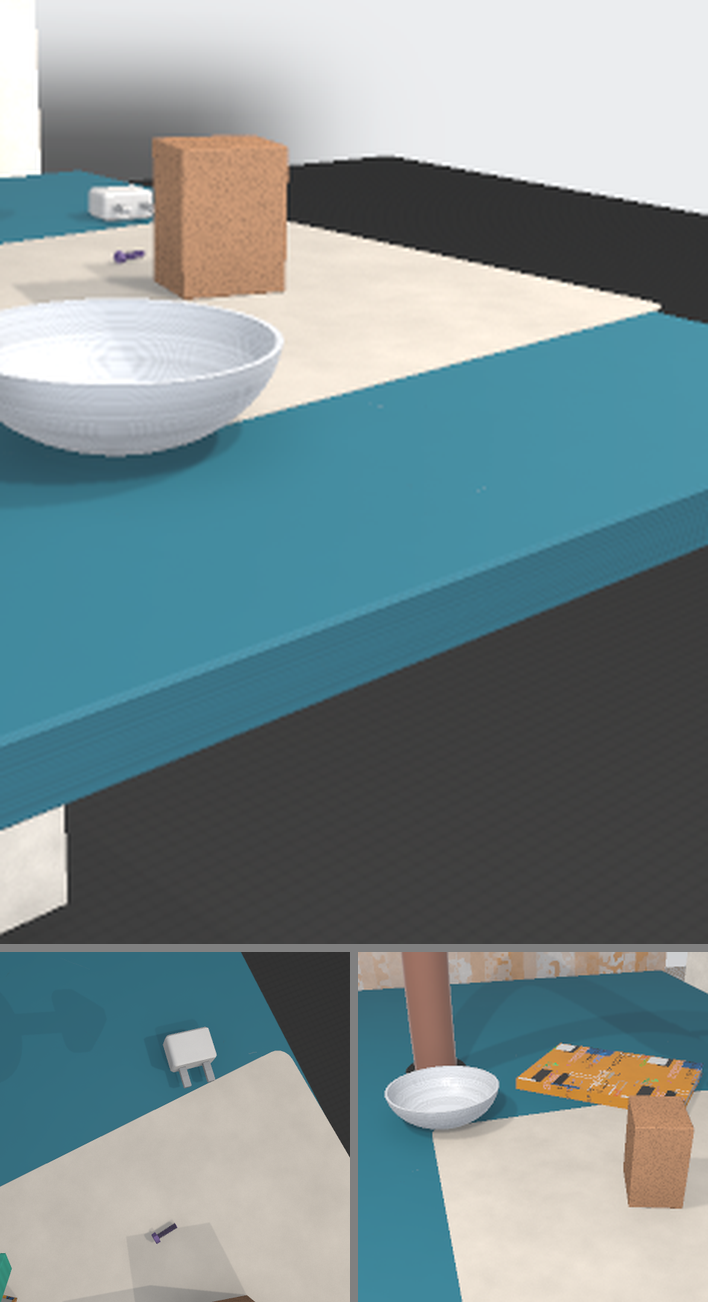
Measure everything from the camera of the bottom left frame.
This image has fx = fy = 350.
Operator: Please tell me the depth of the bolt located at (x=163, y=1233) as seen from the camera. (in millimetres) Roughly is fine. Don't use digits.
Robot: Two hundred eighty-five millimetres
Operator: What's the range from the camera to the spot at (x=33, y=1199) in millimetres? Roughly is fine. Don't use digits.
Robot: Two hundred seventy-five millimetres
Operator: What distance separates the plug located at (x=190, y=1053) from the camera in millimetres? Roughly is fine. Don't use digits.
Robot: Two hundred ninety-eight millimetres
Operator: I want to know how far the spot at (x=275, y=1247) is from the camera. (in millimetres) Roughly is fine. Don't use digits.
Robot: Three hundred six millimetres
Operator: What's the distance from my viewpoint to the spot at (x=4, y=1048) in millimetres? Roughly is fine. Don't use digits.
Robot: Two hundred ninety millimetres
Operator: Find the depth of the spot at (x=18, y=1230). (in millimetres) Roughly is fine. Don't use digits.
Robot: Two hundred sixty-nine millimetres
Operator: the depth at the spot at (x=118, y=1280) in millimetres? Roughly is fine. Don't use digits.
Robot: Two hundred seventy-eight millimetres
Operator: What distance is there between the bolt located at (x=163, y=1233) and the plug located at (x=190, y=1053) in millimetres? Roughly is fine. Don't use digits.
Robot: One hundred fifty-three millimetres
